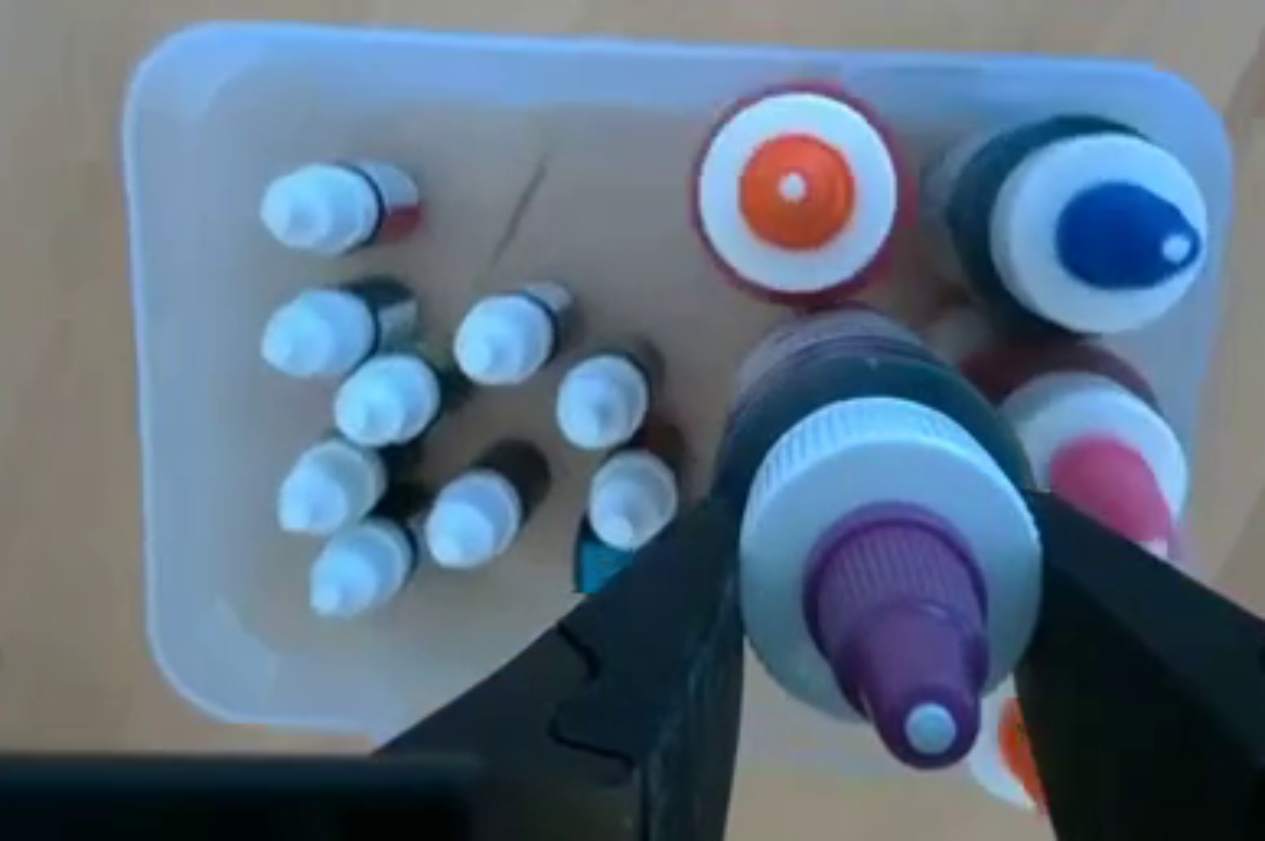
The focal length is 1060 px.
<question>If I flick the purple-tipped bottle at <885, 559> sideways toward whichever left-or-right border of the image is closest, does it go right or left?</question>
<answer>right</answer>
<question>If detections are sorted by top-left-origin y in ascending order, which comes first, the orange-tipped bottle at <800, 190> or the purple-tipped bottle at <885, 559>?</question>
<answer>the orange-tipped bottle</answer>
<question>For a person standing where the camera is and facing the same way, which hand, left or right, is nearer to the purple-tipped bottle at <885, 559>?</question>
<answer>right</answer>
<question>If y counts upward from the bottom of the image, does max(y of the purple-tipped bottle at <885, 559>, y of the orange-tipped bottle at <800, 190>) equal the y of the purple-tipped bottle at <885, 559>?</question>
<answer>no</answer>
